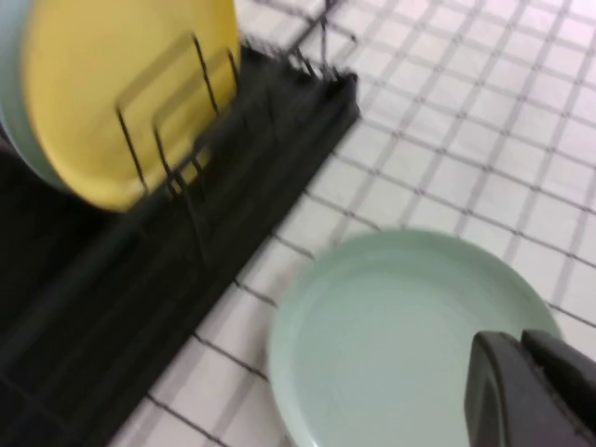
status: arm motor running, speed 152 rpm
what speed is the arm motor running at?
the arm motor is running at 152 rpm.

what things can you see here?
there's a black dish rack holding some round plates, a pale green plate on a white tiled surface, and part of a dark gripper.

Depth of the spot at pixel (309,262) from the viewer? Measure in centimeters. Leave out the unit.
41.7

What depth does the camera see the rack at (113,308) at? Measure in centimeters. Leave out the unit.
38.3

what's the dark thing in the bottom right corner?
the gripper's fingers

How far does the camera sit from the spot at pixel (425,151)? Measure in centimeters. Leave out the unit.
49.0

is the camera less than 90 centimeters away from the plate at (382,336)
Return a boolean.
true

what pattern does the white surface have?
a grid of square tiles

